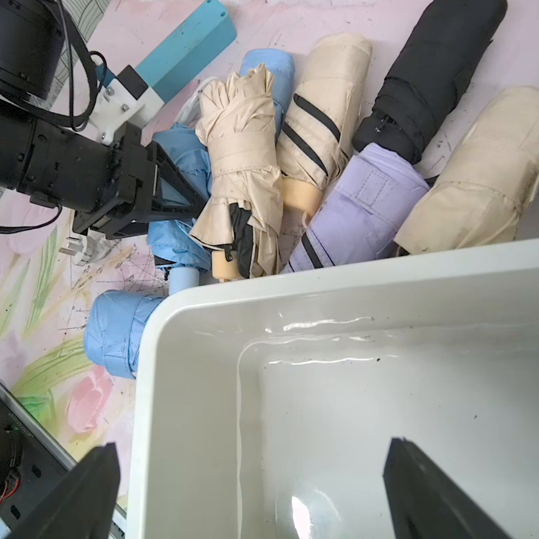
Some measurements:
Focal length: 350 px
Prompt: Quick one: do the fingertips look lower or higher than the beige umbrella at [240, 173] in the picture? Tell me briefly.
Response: The fingertips are lower in the picture.

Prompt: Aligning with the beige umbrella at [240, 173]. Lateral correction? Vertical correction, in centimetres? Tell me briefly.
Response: About 0.8 centimetres left and 1.8 centimetres up.

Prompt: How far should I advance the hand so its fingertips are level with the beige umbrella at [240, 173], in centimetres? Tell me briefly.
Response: Close to 23.5 centimetres.

